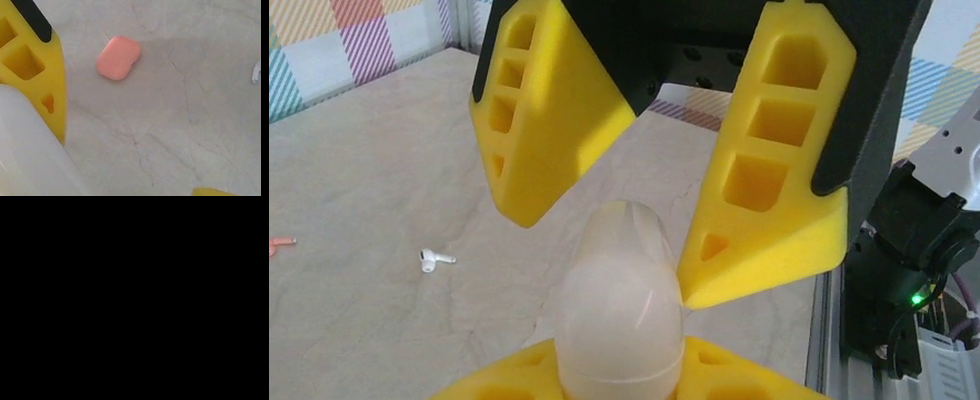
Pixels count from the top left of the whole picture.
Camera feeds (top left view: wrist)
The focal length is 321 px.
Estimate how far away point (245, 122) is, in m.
0.348
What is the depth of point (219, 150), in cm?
34.2
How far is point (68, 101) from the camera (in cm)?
42.6
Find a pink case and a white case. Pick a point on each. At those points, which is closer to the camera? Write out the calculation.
Pink case: at (118, 58), depth: about 40.8 cm
White case: at (36, 174), depth: about 8.1 cm
Comparison: 8.1 < 40.8
Closer: white case
